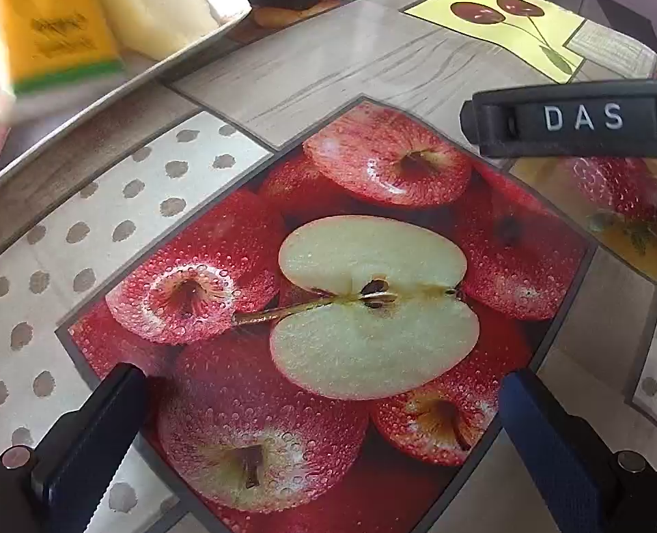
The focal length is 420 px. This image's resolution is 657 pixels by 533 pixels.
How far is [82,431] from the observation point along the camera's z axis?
0.073 meters

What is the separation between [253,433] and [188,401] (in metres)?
0.020

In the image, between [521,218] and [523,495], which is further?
[521,218]

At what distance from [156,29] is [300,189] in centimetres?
12.7

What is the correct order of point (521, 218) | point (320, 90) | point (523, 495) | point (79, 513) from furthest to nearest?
point (320, 90) → point (521, 218) → point (523, 495) → point (79, 513)

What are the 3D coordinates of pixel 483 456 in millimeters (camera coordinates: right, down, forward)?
(42, 52, 101)

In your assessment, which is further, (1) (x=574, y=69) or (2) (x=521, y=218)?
(1) (x=574, y=69)

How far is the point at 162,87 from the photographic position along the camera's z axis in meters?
0.186

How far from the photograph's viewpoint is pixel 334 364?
115mm

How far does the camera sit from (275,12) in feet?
0.772

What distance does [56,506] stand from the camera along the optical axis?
5.6 cm

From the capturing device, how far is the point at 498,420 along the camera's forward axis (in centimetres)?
10.7

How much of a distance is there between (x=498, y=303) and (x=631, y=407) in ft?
0.199

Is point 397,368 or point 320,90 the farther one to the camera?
point 320,90

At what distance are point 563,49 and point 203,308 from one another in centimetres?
26.5

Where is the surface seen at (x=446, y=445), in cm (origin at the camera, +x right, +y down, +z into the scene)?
(3.2, 4.8, 10.3)

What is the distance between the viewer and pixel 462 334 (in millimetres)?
120

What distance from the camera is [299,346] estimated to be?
11.7 cm

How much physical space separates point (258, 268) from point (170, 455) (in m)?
0.063

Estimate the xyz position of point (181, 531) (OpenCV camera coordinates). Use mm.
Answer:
(-38, 69, 89)

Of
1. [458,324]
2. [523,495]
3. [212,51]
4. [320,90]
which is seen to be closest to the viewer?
[523,495]

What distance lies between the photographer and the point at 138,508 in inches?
3.57

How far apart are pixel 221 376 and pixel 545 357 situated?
0.097 meters
